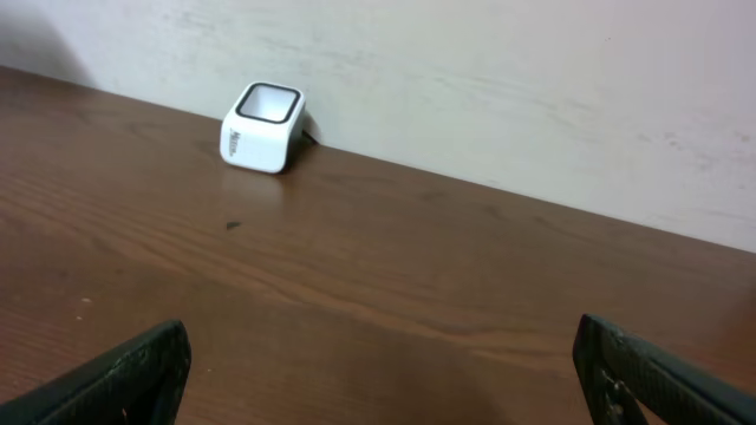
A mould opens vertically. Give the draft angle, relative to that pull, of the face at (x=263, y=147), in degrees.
3

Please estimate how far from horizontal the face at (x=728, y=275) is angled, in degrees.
0

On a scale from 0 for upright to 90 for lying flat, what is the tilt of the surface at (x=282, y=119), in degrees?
74

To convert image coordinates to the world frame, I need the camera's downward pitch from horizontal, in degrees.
31

